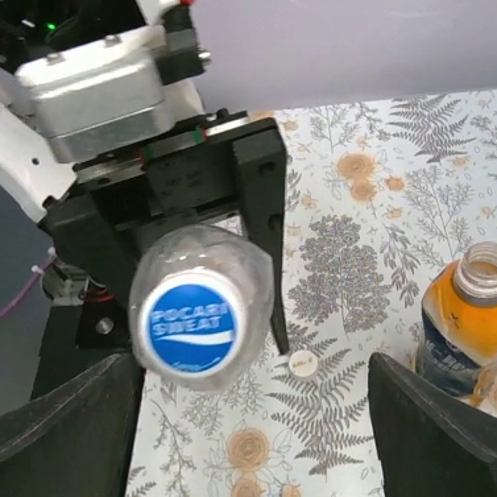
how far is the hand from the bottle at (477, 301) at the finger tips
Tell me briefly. From the fingertips, the distance to the bottle at (477, 301) comes to 8.3 inches.
